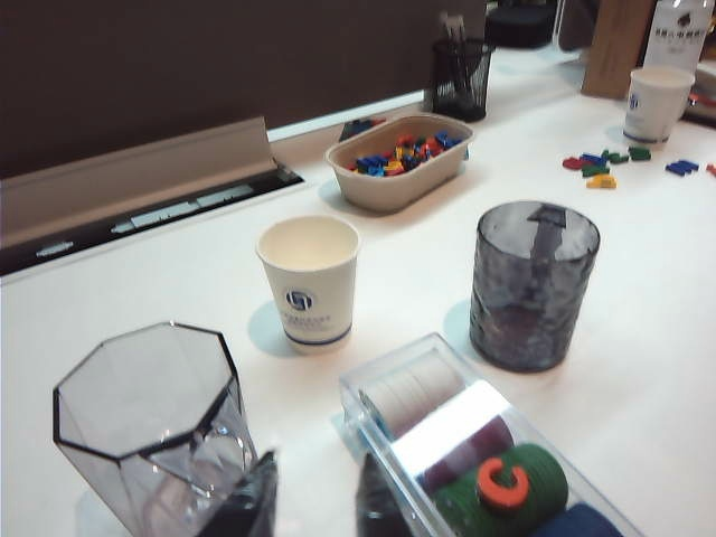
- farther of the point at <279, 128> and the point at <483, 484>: The point at <279, 128>
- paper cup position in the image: <308, 281>
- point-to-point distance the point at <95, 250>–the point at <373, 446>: 372 mm
